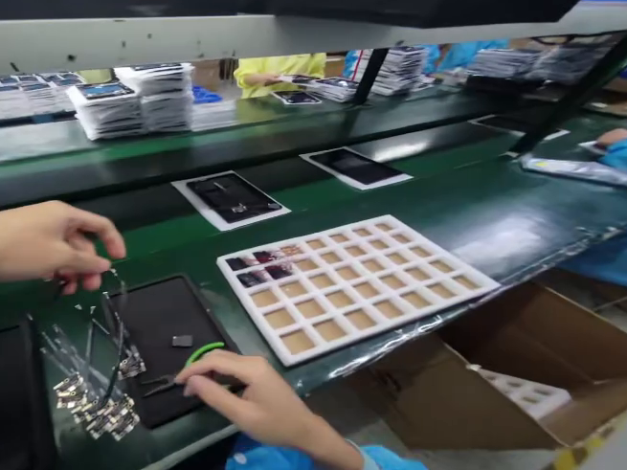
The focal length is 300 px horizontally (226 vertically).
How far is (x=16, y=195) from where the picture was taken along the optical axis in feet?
2.41

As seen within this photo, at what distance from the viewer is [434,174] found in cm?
108.2

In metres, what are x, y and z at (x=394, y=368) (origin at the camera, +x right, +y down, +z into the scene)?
(0.207, 0.504, 0.987)

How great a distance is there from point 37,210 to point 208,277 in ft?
1.28

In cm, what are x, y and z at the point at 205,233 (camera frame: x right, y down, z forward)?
(-23.0, -0.4, 61.4)

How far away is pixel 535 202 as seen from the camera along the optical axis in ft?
3.62

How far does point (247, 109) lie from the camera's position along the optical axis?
5.291 ft

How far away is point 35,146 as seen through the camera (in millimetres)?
778

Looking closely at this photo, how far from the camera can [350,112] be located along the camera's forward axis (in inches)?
66.72

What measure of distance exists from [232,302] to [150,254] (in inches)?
8.40

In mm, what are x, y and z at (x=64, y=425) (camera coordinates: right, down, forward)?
(-302, 321, 294)

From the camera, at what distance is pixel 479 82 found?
2.16 m

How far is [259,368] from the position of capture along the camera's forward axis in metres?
0.28

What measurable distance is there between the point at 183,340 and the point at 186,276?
14.9 cm

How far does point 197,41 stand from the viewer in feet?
0.98

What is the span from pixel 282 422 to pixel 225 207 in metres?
0.58
